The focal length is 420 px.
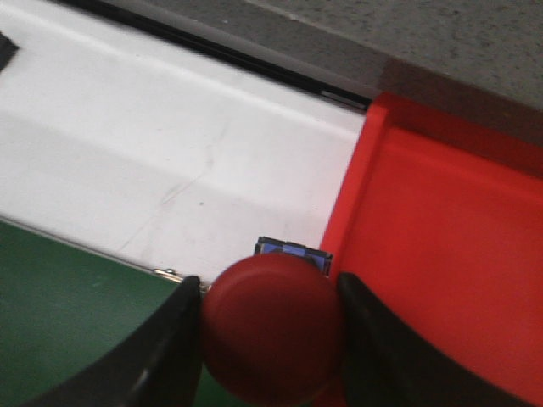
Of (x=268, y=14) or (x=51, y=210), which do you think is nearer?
(x=268, y=14)

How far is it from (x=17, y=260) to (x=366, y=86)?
24.8 centimetres

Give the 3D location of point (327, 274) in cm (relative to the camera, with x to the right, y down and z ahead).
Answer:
(1.8, 2.4, 12.5)

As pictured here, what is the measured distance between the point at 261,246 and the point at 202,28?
0.25m

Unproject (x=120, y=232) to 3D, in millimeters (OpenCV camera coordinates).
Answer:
(-110, 29, 311)

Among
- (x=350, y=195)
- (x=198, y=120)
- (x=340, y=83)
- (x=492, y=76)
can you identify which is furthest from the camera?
(x=198, y=120)

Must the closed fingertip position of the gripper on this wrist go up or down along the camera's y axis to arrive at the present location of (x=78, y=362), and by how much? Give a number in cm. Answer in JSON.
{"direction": "down", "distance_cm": 5.8}

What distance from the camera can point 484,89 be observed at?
0.839 ft

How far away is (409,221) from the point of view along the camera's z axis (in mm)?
328

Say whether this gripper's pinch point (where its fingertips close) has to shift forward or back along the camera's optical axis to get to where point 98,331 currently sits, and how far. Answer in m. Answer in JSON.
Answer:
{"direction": "forward", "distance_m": 0.113}

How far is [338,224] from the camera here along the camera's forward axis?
291 millimetres

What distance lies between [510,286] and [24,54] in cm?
42.6

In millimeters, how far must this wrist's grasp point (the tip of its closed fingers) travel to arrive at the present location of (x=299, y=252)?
17

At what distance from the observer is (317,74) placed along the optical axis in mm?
329

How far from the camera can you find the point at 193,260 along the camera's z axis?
0.31 metres

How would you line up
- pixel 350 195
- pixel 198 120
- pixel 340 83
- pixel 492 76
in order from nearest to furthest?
1. pixel 492 76
2. pixel 350 195
3. pixel 340 83
4. pixel 198 120

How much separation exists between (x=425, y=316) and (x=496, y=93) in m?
0.16

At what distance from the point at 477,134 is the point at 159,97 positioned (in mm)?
249

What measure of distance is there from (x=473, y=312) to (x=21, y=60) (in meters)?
0.41

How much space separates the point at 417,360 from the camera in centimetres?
7.0

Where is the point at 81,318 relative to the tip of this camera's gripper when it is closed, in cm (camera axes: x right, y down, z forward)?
(-10.6, 3.7, 11.4)

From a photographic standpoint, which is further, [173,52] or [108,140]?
[173,52]

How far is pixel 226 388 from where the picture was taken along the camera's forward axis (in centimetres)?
6.6

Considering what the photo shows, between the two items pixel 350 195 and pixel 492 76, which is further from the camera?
pixel 350 195

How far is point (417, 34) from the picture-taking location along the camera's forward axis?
0.26 metres

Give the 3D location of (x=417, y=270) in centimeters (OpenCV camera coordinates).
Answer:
(11.3, 5.9, 31.9)

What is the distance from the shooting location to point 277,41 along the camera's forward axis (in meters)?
0.28
